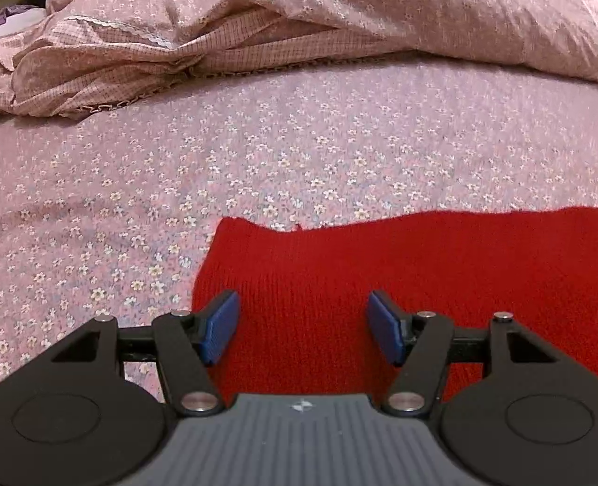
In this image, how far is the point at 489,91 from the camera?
1.348ft

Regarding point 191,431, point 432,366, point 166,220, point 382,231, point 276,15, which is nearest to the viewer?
point 191,431

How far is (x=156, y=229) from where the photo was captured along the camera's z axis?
0.258m

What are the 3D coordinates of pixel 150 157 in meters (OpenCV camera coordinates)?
(-0.153, -0.085, 0.330)

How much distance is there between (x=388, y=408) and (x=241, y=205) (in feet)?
0.760

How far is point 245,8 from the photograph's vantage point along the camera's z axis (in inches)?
14.82

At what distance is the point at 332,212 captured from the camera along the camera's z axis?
0.270m

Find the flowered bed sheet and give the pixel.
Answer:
(257,155)

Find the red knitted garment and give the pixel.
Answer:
(467, 296)

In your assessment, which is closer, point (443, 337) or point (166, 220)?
point (443, 337)

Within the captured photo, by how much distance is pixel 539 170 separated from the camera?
299mm

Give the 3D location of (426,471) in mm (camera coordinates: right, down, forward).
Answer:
(20, 36, 44)

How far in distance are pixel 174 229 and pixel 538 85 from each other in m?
0.575

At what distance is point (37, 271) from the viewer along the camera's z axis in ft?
0.749

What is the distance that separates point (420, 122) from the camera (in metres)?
0.353

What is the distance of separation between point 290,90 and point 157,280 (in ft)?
0.968

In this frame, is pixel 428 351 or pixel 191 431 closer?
pixel 191 431

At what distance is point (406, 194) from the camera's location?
0.918 ft

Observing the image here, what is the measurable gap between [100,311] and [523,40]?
0.665 m
